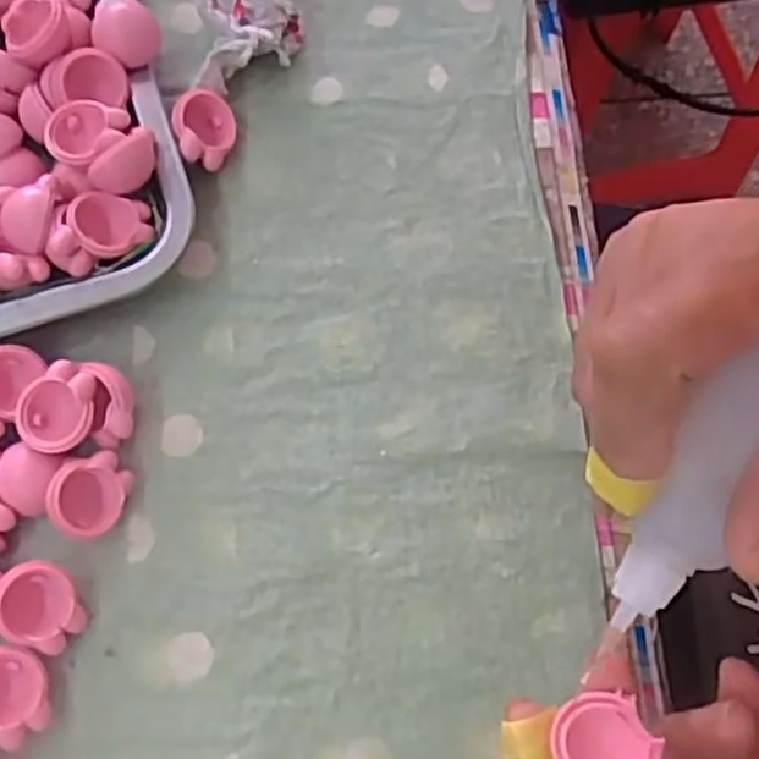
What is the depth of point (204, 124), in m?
0.383
